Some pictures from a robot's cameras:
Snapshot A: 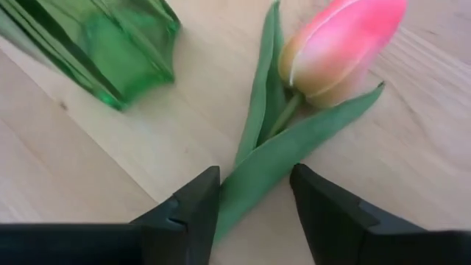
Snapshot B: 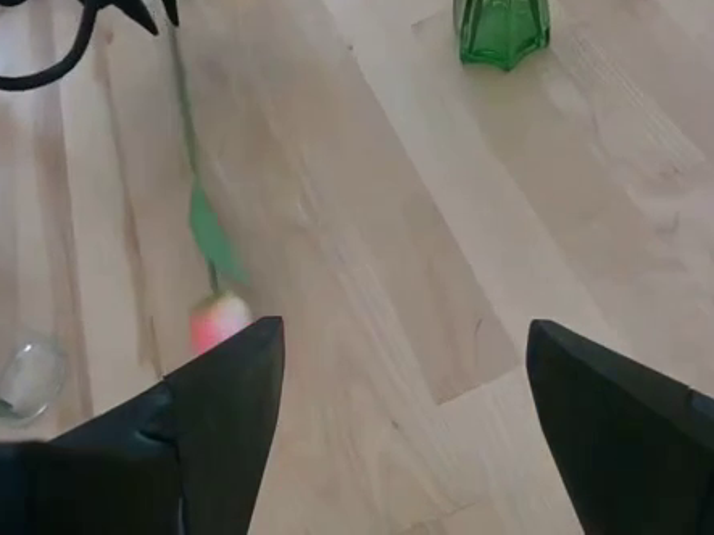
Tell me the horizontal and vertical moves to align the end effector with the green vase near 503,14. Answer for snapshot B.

7.8cm right; 8.0cm up

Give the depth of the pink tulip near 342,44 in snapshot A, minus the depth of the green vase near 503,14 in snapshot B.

-24.1cm

